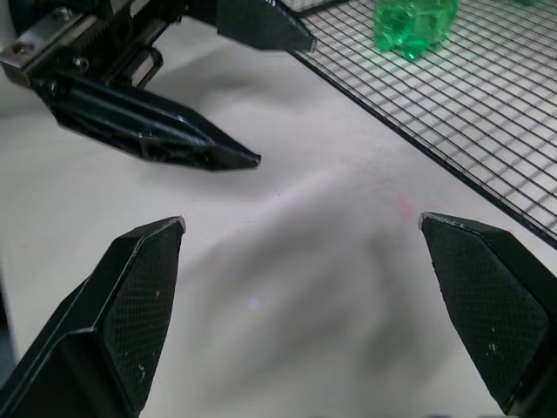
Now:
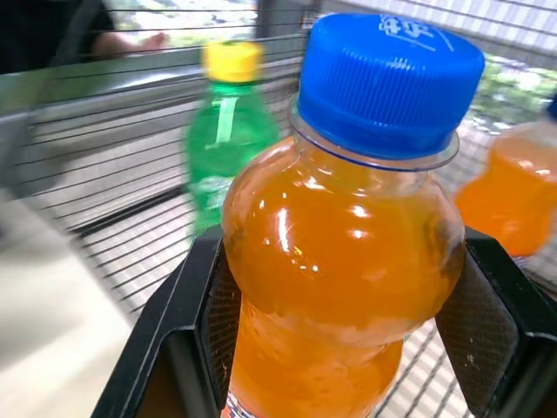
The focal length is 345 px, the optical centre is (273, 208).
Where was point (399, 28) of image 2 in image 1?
out of view
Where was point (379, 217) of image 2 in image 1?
out of view
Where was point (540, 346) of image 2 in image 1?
on the gripper
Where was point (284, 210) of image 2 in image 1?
out of view
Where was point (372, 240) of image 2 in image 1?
out of view
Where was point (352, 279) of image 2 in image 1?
out of view
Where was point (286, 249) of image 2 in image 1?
out of view
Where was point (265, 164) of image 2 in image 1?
out of view
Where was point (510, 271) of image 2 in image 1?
on the gripper
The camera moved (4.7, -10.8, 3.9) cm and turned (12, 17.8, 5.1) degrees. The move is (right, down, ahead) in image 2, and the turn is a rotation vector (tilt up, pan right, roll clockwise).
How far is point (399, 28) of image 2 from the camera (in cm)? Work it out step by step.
Same point in image 1: out of view, so can't triangulate
Depth ≈ 6.2 cm
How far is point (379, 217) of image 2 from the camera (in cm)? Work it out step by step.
Same point in image 1: out of view, so can't triangulate
Depth ≈ 6.4 cm
